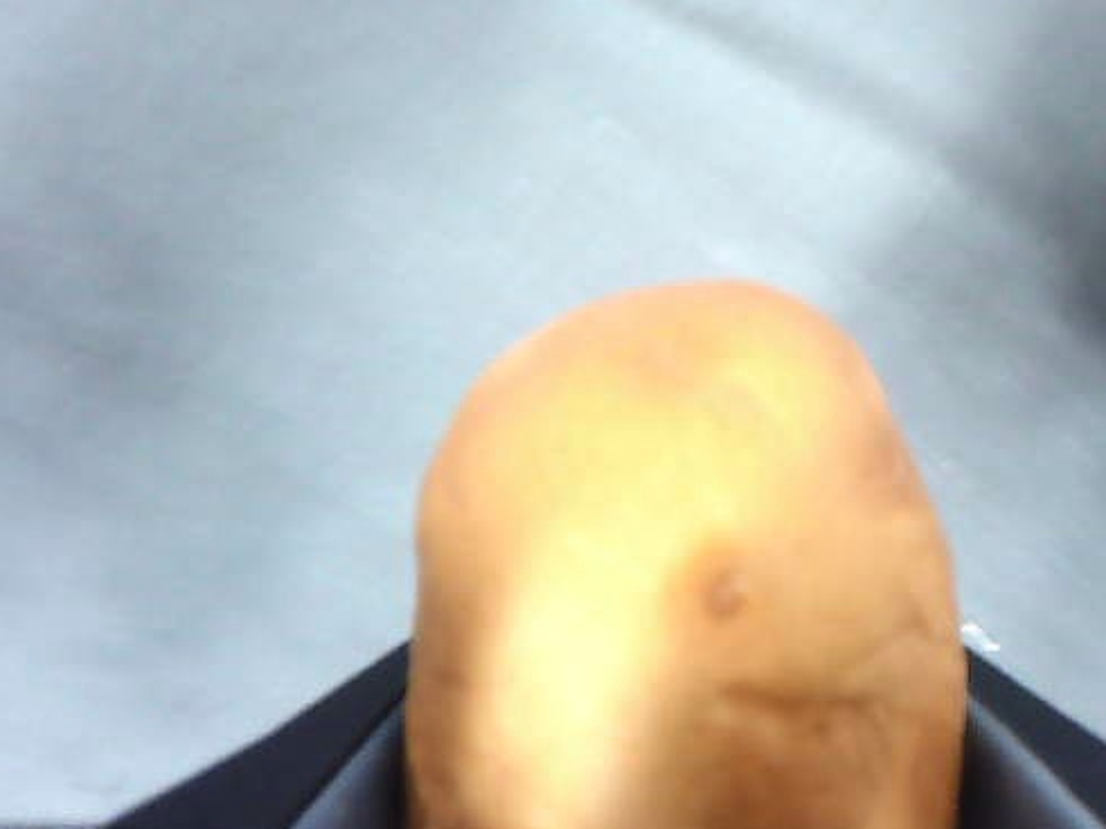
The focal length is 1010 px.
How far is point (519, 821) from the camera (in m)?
0.082
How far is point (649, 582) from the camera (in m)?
0.084
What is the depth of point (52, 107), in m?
0.312
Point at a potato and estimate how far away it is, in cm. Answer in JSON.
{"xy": [688, 663], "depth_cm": 8.3}
